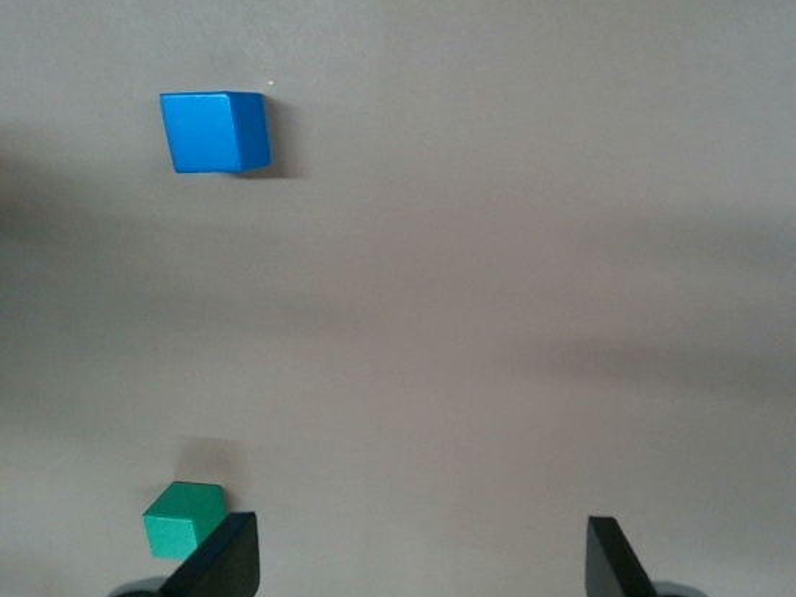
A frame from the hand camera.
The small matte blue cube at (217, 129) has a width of 0.063 m.
